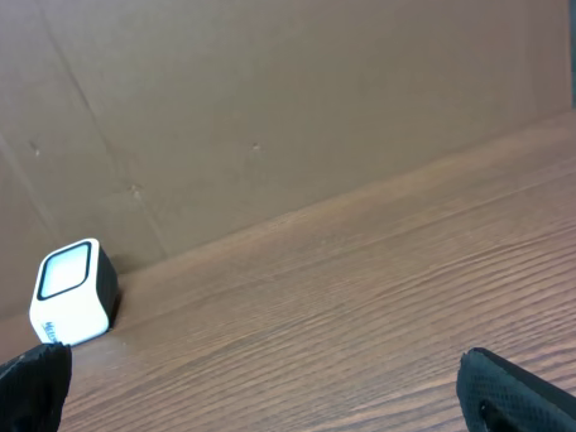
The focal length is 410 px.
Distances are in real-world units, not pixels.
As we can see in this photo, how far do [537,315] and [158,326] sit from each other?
387mm

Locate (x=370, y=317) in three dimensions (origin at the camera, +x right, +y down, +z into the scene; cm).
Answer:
(7.6, 9.4, 38.5)

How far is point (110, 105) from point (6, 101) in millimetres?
140

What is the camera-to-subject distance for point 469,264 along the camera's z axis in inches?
16.04

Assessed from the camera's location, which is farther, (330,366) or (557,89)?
(557,89)

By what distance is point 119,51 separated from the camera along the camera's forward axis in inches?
21.15

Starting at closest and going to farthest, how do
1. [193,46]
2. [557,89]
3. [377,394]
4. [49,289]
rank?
1. [377,394]
2. [49,289]
3. [193,46]
4. [557,89]

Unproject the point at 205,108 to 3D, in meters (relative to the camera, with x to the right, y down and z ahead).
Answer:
(-0.119, -0.155, 0.581)

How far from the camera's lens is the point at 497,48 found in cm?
61.0

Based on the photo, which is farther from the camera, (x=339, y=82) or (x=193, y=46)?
(x=339, y=82)

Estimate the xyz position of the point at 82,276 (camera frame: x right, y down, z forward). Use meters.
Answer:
(-0.266, 0.078, 0.513)

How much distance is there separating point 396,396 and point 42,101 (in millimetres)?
565

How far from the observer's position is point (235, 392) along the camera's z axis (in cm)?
35.3

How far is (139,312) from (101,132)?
0.26m

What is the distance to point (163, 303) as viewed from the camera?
52.7 cm

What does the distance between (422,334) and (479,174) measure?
30.2cm

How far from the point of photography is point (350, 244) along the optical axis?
0.51 meters

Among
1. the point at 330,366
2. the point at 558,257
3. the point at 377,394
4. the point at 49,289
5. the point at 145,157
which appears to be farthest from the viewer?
the point at 145,157

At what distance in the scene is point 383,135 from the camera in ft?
2.08

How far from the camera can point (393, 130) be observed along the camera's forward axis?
63.4 centimetres

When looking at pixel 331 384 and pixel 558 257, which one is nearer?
pixel 331 384

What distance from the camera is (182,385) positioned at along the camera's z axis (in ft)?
1.25

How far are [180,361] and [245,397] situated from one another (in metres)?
0.10
